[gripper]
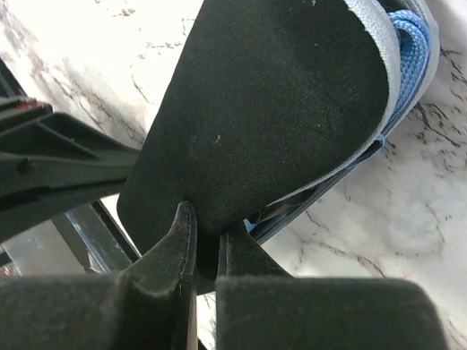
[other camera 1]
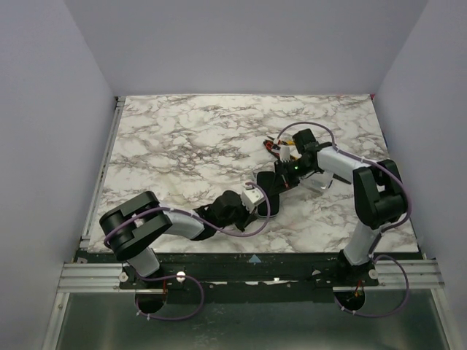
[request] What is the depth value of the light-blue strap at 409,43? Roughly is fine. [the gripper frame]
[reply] Estimated at 99 millimetres.
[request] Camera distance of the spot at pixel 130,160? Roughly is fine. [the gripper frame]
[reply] 219 millimetres or so.
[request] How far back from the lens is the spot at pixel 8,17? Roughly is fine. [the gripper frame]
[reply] Roughly 318 millimetres.
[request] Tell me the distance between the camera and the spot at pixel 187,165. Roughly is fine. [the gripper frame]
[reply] The spot at pixel 187,165 sits about 137 millimetres away.
